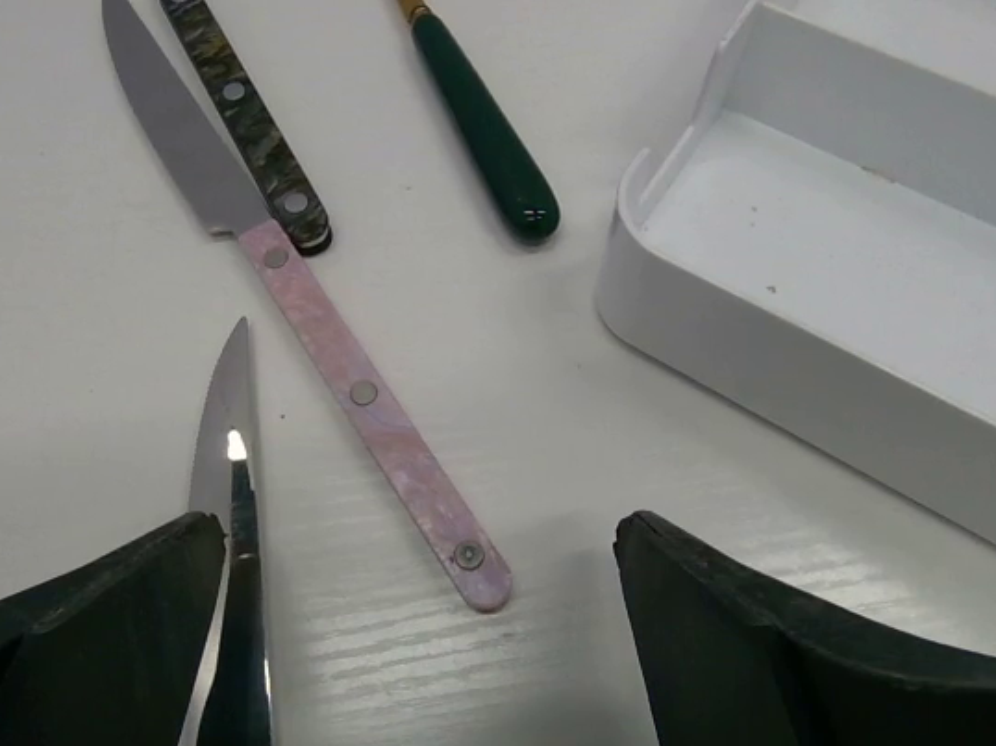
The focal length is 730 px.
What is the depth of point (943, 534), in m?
0.157
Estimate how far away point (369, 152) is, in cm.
20.5
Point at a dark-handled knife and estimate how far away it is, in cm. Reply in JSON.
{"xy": [249, 123], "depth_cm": 20.3}
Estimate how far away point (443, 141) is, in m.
0.205
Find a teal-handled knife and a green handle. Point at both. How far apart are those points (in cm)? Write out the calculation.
Teal-handled knife: at (234, 641), depth ≈ 15.7 cm
Green handle: at (489, 132), depth ≈ 19.5 cm
Difference across the image ≈ 14.0 cm
Depth difference = 19.5 − 15.7 = 3.8 cm
Straight-line distance = √(difference across the image² + depth difference²) = √(14.0² + 3.8²) = 14.5 cm
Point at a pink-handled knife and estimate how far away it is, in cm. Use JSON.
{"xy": [369, 410], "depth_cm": 17.3}
